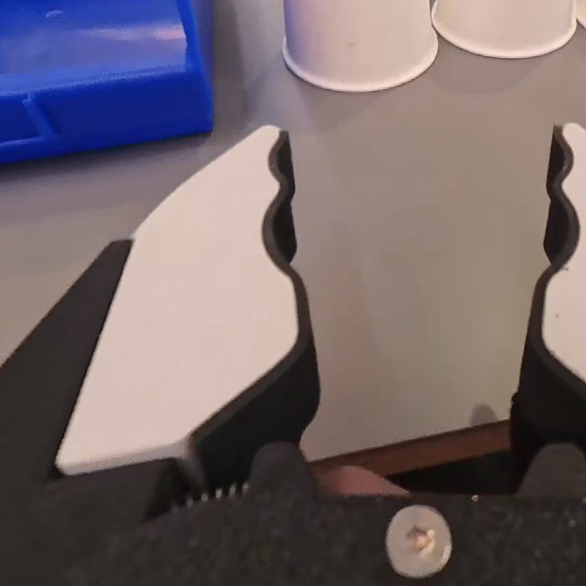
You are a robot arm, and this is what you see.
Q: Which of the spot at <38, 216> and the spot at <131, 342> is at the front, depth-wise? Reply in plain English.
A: I'd say the spot at <131, 342>.
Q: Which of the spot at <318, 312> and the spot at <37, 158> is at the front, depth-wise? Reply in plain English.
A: I'd say the spot at <318, 312>.
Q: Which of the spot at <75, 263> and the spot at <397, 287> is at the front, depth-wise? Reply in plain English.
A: I'd say the spot at <397, 287>.
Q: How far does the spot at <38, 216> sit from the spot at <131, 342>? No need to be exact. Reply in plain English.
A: That's roughly 8 inches.
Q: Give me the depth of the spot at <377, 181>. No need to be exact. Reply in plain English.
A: Maybe 9 inches.
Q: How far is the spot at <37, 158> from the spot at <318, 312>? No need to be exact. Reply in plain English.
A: I'd say 6 inches.
